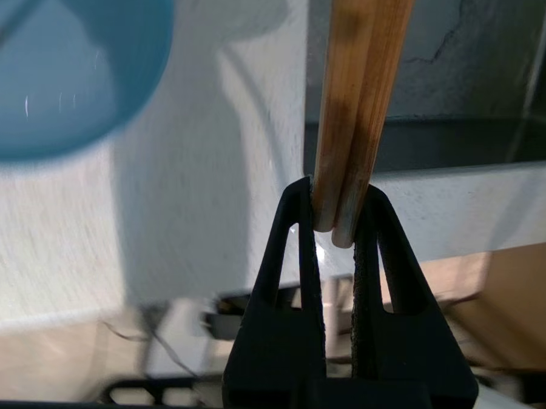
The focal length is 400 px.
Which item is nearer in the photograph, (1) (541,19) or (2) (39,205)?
(2) (39,205)

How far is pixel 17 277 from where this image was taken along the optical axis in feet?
1.001

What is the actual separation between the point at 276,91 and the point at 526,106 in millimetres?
553

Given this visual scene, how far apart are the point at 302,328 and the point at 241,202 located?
0.256 meters

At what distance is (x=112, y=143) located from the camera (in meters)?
0.288

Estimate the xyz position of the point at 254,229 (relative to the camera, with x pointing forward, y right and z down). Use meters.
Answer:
(0.347, -0.015, 0.022)

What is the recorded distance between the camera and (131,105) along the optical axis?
261 mm

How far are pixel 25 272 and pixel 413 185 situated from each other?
1.133 feet

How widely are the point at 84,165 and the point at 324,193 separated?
0.233m

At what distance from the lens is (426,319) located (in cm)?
8.3

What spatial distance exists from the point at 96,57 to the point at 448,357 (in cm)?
26.2

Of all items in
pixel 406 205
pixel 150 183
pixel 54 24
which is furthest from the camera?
pixel 406 205

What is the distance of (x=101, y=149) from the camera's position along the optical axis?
0.943 feet

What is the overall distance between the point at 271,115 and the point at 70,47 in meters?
0.144

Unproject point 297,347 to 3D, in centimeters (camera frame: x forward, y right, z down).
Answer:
(7.8, 0.5, 2.8)

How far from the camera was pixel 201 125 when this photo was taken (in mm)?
305

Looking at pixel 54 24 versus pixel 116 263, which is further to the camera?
pixel 116 263

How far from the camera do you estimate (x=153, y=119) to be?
29.2 centimetres

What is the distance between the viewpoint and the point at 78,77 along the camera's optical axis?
0.256 m

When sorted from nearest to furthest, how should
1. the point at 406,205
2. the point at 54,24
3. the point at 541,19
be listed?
the point at 54,24 → the point at 406,205 → the point at 541,19

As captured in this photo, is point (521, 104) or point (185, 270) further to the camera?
point (521, 104)

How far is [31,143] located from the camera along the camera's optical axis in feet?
0.847

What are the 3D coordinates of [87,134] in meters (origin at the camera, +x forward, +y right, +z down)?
(0.262, -0.119, -0.045)
